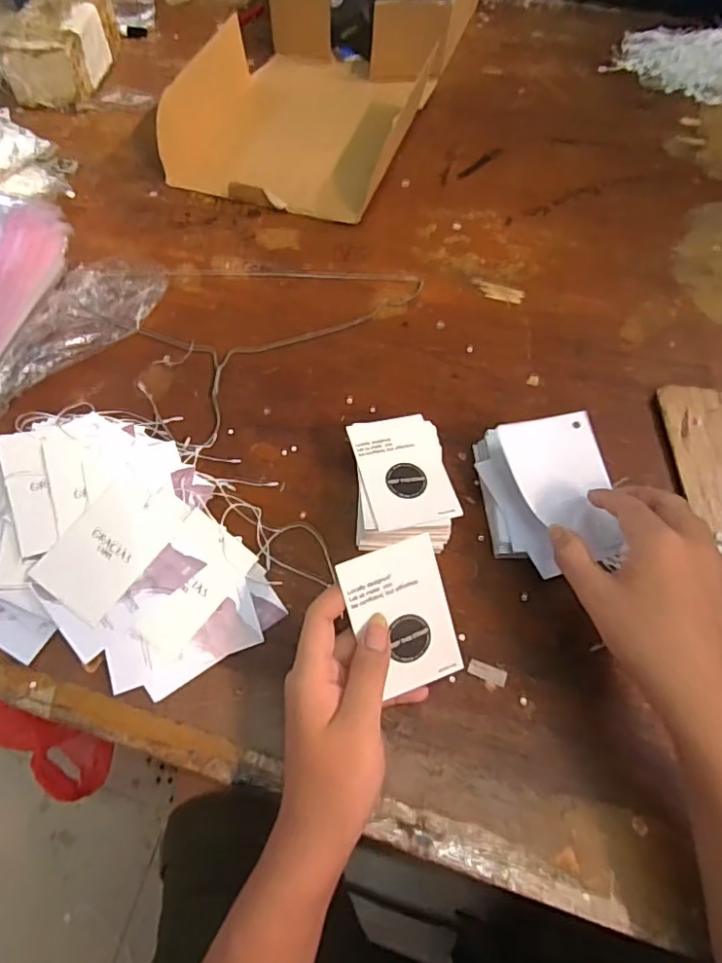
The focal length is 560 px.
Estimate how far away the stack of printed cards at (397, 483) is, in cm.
42.3
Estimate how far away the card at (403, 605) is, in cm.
33.2
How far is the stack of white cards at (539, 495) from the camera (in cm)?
40.7
